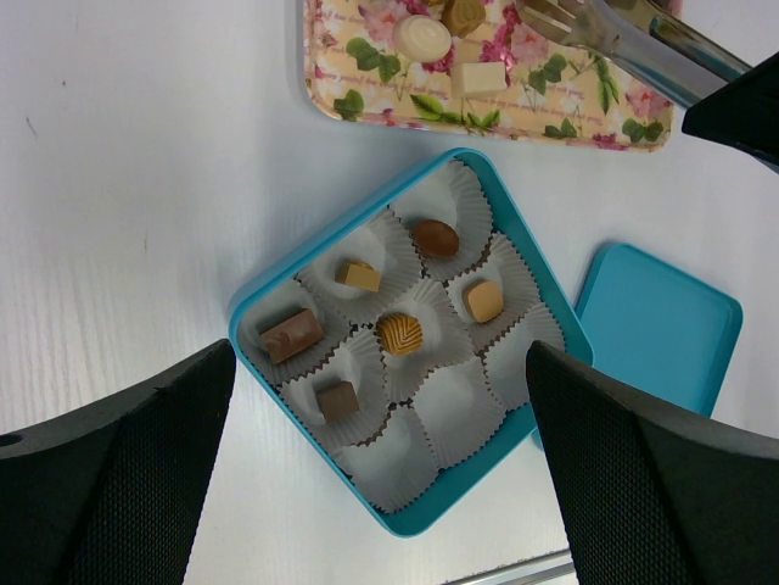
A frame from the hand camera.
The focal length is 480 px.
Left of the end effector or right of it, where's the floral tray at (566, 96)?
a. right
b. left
a.
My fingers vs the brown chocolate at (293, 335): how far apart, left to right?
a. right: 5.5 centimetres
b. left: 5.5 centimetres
b.
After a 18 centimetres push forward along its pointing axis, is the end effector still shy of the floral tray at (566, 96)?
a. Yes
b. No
a.
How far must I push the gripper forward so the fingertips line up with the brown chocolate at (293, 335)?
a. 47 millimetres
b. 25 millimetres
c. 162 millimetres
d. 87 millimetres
d.
